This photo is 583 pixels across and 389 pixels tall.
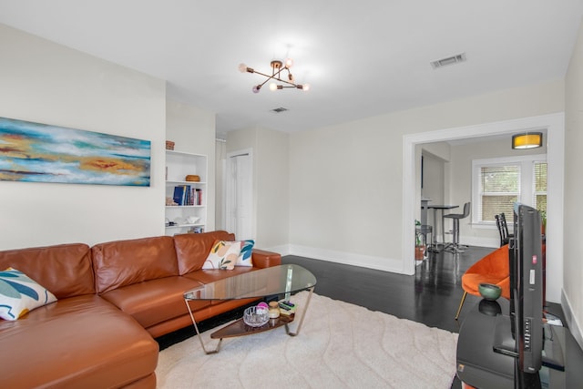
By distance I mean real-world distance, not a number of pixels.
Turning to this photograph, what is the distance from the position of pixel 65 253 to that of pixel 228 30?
2.32 m

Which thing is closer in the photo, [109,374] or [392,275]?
[109,374]

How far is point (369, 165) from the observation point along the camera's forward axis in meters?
5.03

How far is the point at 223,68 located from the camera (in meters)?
3.18

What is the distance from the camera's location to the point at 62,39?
2.66 meters

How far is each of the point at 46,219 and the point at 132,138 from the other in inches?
44.2

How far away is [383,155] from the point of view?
4.86 meters

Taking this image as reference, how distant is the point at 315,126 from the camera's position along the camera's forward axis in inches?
221

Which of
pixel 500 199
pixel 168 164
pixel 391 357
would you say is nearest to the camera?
pixel 391 357

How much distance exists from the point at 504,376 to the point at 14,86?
12.8ft

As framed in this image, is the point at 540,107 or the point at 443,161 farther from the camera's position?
the point at 443,161

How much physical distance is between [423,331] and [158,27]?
3468mm

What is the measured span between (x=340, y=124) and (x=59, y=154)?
4.20 metres

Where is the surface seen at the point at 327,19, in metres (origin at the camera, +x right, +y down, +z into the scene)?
(0.29, -1.40, 2.31)

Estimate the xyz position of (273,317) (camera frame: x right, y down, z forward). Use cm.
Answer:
(-14, 100, 235)

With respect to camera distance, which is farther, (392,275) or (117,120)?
(392,275)

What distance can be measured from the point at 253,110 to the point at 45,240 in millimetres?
3140

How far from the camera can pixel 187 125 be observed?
170 inches

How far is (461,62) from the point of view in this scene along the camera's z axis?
298 cm

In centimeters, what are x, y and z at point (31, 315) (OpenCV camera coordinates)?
(-166, 78, 185)

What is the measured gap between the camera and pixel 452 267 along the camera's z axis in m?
4.95

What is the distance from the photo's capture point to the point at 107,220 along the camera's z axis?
305cm

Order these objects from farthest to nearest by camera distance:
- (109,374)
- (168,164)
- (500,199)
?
(500,199) > (168,164) > (109,374)
